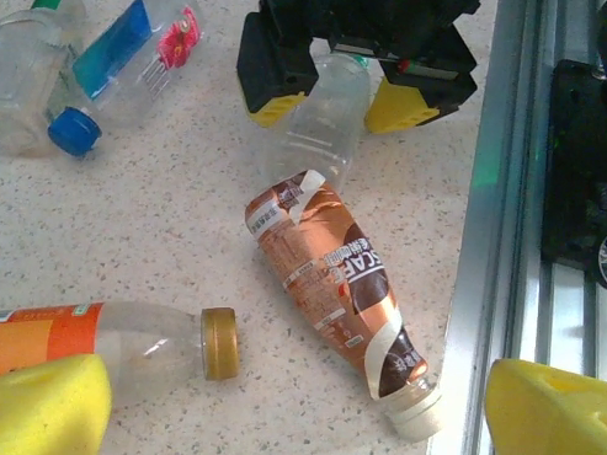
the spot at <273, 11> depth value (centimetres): 25.6
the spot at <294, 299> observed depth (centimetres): 28.8
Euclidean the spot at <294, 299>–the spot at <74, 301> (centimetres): 14.7
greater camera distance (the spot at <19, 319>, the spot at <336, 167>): spot at <336, 167>
